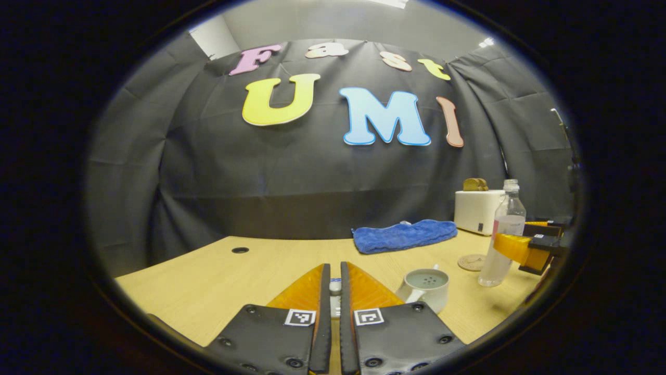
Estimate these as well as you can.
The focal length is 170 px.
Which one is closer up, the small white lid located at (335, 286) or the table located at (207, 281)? The small white lid.
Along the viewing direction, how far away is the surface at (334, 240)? 61.9cm.
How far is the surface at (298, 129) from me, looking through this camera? 61.8cm.
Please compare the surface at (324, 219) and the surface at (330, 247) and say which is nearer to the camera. The surface at (330, 247).
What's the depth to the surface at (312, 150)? 62.2cm.
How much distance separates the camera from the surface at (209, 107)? 57.9cm.
